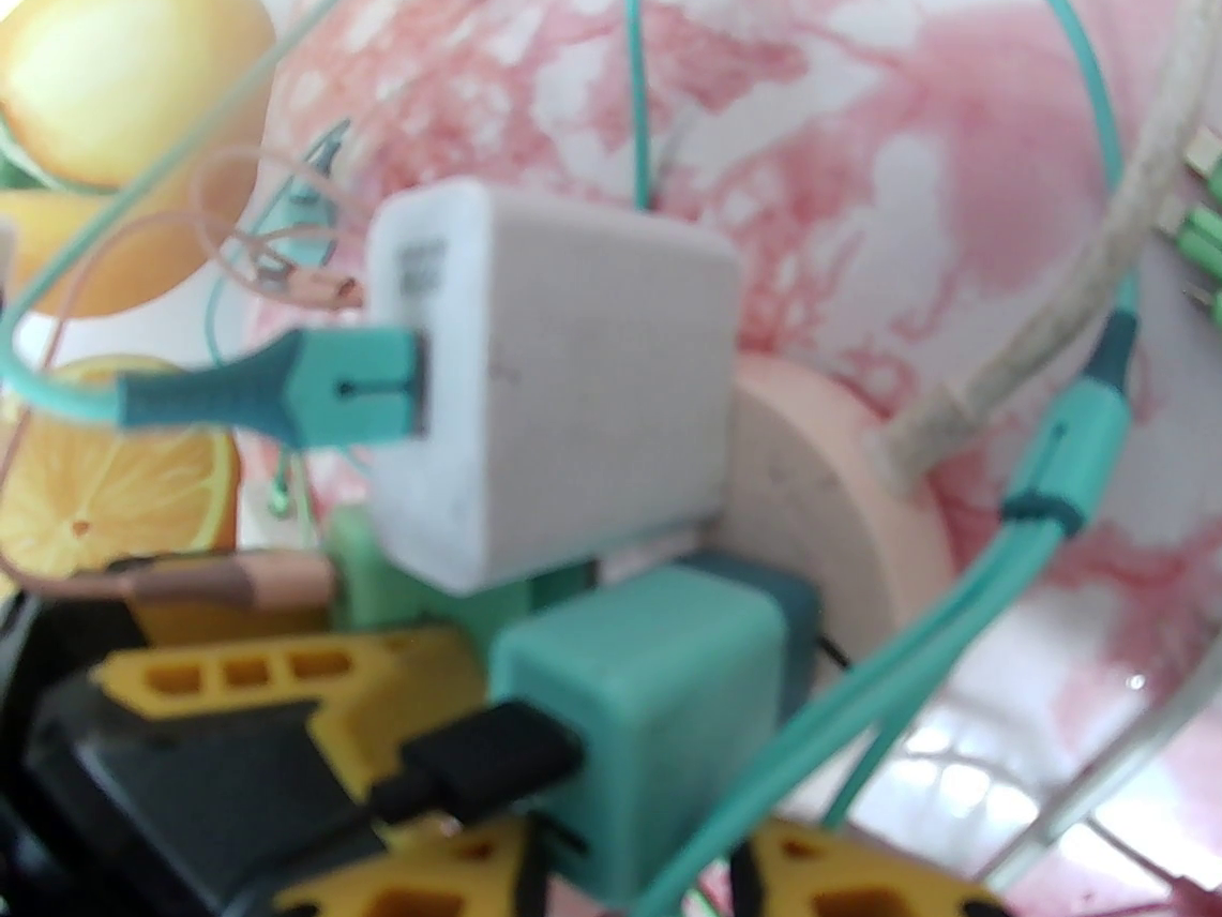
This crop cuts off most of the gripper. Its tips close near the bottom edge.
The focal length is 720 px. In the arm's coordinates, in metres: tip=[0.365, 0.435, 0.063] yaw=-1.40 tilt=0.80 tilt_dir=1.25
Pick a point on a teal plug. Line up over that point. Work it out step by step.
Teal plug: pixel (640, 710)
Going straight down, the gripper lands at: (659, 855)
Offset right in the image ≈ 0.005 m (measured parallel to the ground, though from here the point appears left of the landing spot)
Offset up in the image ≈ 0.028 m
Image right, in the arm's axes = (cos(yaw), sin(yaw)) = (cos(-1.40), sin(-1.40)) = (0.170, -0.985)
Image up, in the arm's axes = (-sin(yaw), cos(yaw)) = (0.985, 0.170)
Move = offset right × image right + offset up × image up = 0.005 × (0.170, -0.985) + 0.028 × (0.985, 0.170) = (0.028, 0.000) m
New position = tip + move = (0.365, 0.435) + (0.028, 0.000) = (0.393, 0.435) m
Length of the move = √(0.028² + 0.000²) = 0.028 m
Lined up to begin with (within 0.02 m)? 0.028 ≥ 0.02, so no
